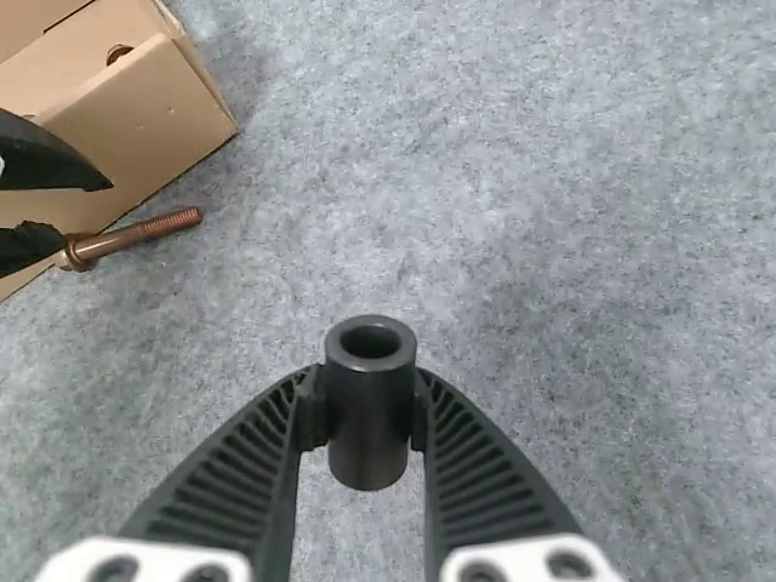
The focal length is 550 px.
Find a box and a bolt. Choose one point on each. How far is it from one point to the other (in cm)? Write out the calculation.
Box: at (110, 109), depth ≈ 25.0 cm
Bolt: at (127, 237), depth ≈ 27.7 cm
Offset across the image ≈ 5.6 cm
Depth offset = 27.7 − 25.0 = 2.7 cm
Distance = √(offset across the image² + depth offset²) = √(5.6² + 2.7²) = 6.2 cm
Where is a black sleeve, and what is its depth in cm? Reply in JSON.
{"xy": [370, 365], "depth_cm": 11.3}
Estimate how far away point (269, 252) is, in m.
0.266
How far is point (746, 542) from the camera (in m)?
0.182
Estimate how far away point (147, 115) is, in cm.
26.1
